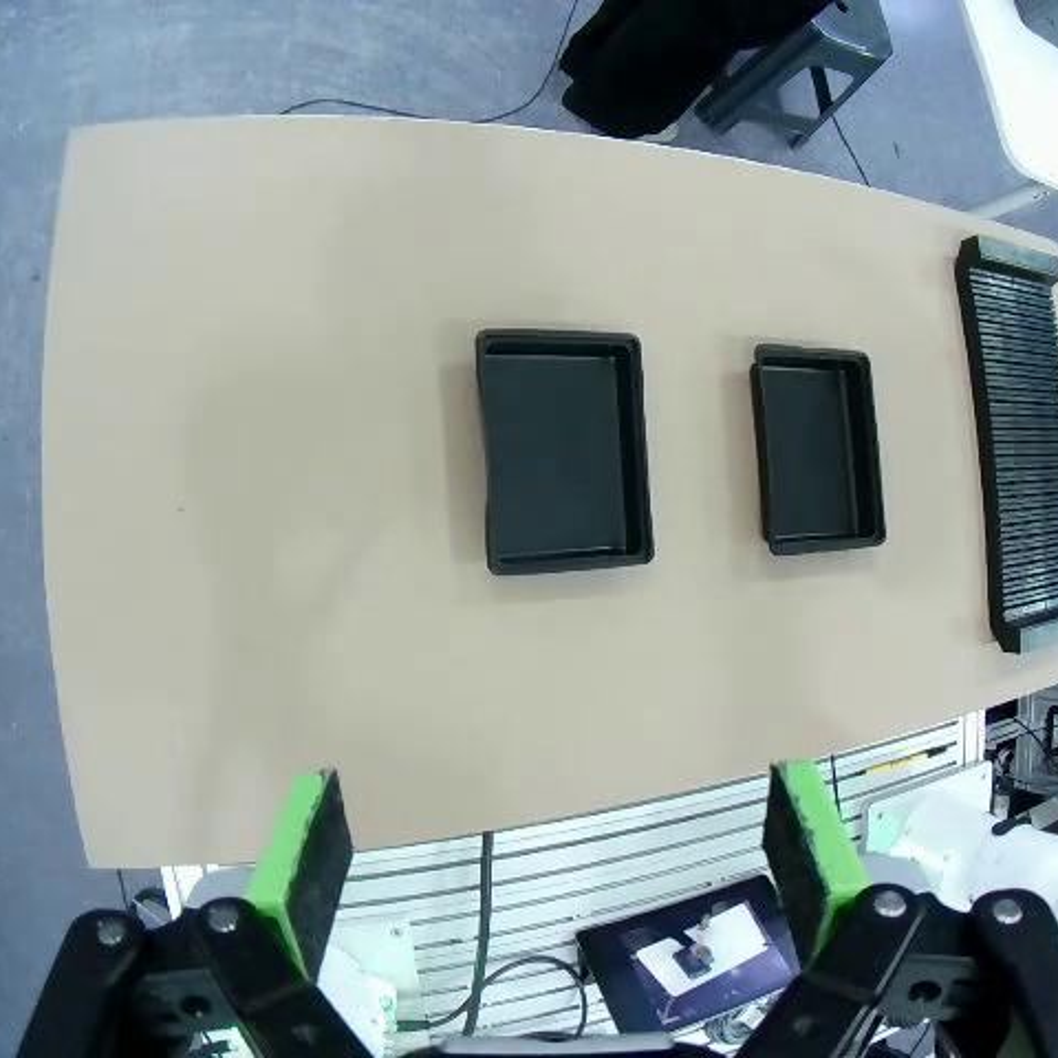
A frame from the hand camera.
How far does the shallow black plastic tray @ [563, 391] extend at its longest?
Approximately 18.9 cm.
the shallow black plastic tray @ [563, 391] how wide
Something like 12.9 cm.
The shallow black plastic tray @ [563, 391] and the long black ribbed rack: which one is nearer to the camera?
That's the shallow black plastic tray.
